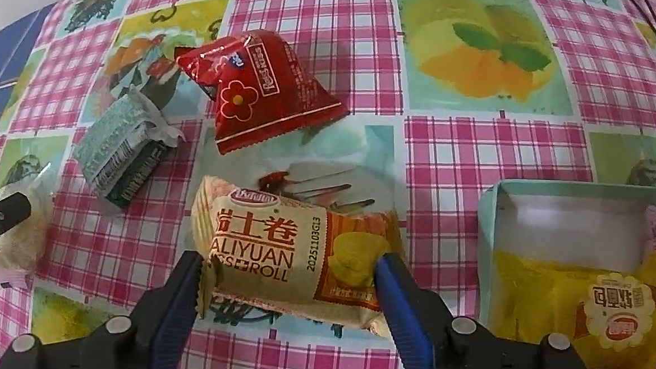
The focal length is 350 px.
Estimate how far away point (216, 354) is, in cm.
15.5
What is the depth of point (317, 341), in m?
0.149
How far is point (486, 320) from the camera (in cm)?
11.0
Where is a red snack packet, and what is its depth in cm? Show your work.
Pixel: (257, 83)
Opposite edges: (245, 32), (277, 135)
Apparent size = √((277 − 245)² + (135 − 32)²) = 108 px
True size ≈ 5.7 cm
Depth = focal length × true size / apparent size = 350 × 5.7 / 108 = 18.5 cm
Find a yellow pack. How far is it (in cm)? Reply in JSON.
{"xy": [568, 294], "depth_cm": 9.2}
